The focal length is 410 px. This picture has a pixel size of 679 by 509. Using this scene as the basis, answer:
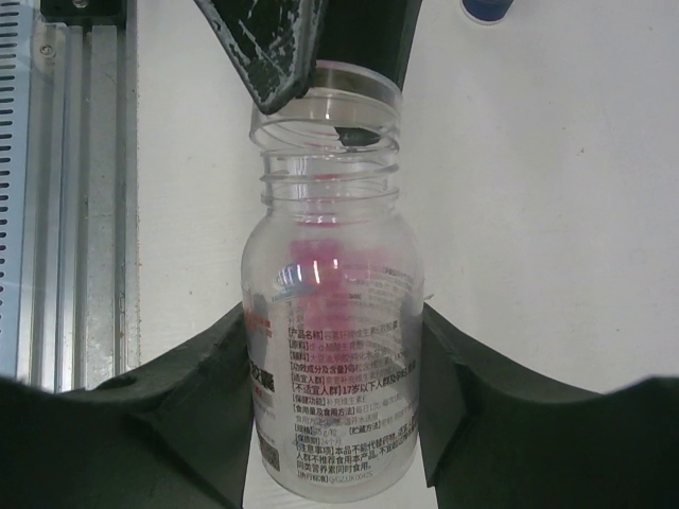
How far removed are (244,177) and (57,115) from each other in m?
0.173

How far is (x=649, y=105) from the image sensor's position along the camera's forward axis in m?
0.413

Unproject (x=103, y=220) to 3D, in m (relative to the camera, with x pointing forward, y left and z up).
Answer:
(0.339, 0.197, 0.031)

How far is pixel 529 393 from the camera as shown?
2.62 inches

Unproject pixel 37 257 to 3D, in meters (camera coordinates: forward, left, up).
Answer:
(0.327, 0.243, 0.000)

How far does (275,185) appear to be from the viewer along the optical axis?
0.094 m

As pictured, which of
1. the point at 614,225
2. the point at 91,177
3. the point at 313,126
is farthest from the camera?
the point at 614,225

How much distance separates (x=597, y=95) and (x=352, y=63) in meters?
0.409

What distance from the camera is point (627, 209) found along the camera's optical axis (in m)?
0.384

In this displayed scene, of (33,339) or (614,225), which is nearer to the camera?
(33,339)

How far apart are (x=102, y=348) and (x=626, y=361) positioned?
0.432 m

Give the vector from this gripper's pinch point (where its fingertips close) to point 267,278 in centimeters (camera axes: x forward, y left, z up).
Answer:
(-5.1, 1.6, 1.3)

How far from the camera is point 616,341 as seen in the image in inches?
13.95

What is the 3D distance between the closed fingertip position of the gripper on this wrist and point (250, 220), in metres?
0.217

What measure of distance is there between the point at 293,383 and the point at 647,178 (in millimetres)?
437

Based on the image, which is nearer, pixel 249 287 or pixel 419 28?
pixel 249 287

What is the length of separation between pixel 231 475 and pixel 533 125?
40.4 cm

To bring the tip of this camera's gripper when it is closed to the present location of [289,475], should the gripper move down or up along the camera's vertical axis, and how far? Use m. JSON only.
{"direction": "down", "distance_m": 0.042}

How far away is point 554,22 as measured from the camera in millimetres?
425

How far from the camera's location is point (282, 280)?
0.315ft

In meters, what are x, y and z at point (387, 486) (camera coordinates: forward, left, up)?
(0.117, -0.013, -0.065)

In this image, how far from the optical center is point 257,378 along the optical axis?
0.109 metres

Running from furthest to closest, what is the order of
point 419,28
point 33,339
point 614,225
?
point 419,28
point 614,225
point 33,339

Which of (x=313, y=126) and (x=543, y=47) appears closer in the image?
(x=313, y=126)

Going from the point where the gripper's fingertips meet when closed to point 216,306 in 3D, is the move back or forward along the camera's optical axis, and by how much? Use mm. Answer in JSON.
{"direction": "forward", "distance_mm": 180}

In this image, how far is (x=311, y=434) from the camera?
0.105m

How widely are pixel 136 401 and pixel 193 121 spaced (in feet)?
1.152
